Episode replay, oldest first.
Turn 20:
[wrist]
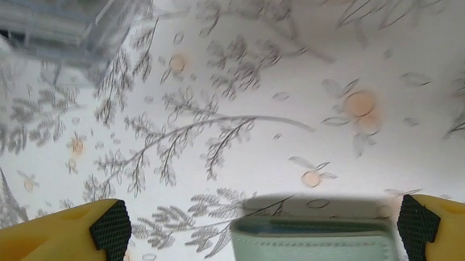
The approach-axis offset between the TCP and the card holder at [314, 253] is 2.9 centimetres.
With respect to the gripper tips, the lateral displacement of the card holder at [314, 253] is 2.4 centimetres right.
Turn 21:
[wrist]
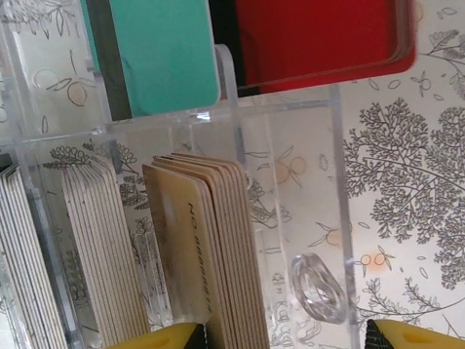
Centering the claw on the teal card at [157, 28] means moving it 2.5 centimetres left and 7.0 centimetres up.
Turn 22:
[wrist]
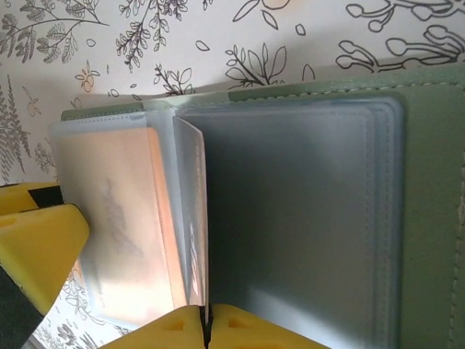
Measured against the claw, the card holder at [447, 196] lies right.
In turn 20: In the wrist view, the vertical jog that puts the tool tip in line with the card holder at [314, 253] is 5.7 centimetres down.
